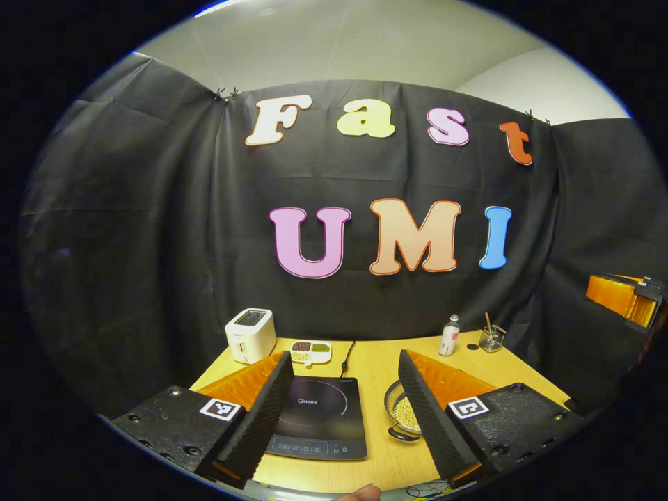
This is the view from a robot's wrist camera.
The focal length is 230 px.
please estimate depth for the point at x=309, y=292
0.837 m
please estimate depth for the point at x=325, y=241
0.804 m
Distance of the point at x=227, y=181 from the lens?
0.825 m
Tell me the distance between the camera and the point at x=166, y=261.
0.671 m
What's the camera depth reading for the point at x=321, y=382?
0.515 m
